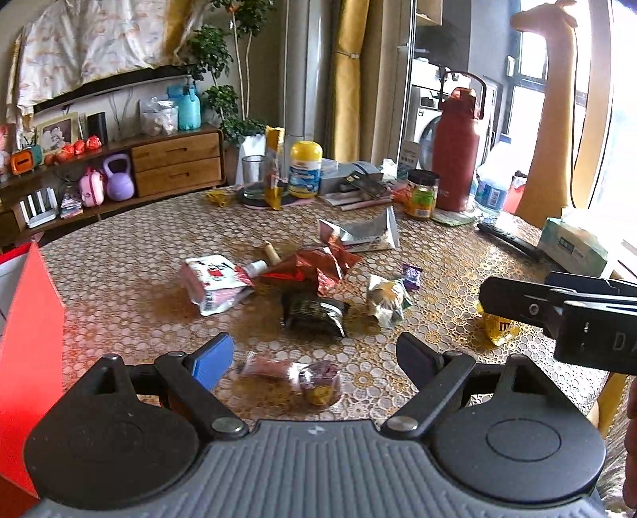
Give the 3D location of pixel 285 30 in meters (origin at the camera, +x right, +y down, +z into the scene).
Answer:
(-0.170, -1.313, 1.269)

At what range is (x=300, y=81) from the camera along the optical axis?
1401 millimetres

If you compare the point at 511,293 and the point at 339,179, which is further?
the point at 339,179

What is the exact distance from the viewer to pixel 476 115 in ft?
1.52

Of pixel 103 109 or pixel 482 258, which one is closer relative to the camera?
pixel 482 258

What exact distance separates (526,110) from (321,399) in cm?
276.0

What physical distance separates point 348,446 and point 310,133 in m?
1.72

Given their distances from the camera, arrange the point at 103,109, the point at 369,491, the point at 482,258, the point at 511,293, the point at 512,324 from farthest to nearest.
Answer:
the point at 103,109
the point at 482,258
the point at 512,324
the point at 511,293
the point at 369,491

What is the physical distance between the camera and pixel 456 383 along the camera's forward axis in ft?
0.25

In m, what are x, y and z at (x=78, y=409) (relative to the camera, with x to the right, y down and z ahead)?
(-0.062, 0.037, 0.053)

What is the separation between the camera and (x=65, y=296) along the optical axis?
0.987 feet

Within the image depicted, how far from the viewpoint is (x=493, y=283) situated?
0.21 metres

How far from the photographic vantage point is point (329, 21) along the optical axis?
4.018 feet

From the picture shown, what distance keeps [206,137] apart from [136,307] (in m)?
1.36

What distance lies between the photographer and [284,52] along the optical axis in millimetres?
1349

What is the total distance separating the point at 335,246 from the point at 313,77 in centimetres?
143.0

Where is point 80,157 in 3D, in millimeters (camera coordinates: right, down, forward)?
(-1238, -573, 1122)

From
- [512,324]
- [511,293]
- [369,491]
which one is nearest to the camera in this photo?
[369,491]

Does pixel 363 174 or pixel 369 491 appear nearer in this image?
pixel 369 491

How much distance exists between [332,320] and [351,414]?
0.301ft

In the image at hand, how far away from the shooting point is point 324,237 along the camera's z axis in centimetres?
39.2

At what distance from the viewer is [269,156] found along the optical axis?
489 mm

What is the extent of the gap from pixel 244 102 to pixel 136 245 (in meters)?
1.43
